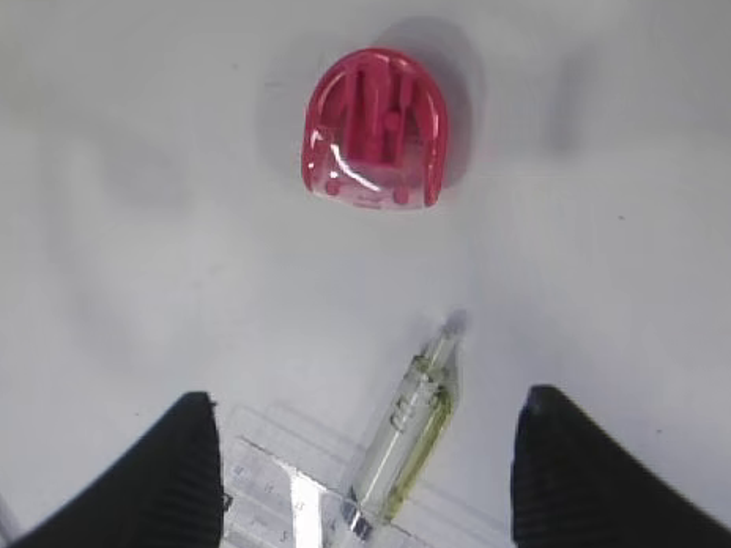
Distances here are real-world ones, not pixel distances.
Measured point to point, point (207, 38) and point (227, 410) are 10.8 centimetres apart.
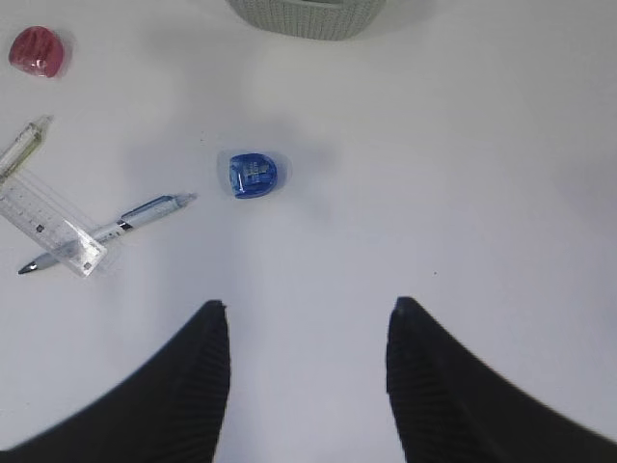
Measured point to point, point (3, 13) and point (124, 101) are 13.8 centimetres apart.
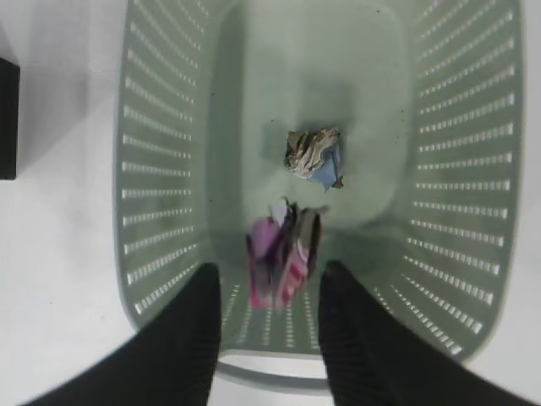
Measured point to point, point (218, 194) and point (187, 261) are 4.6 centimetres apart.
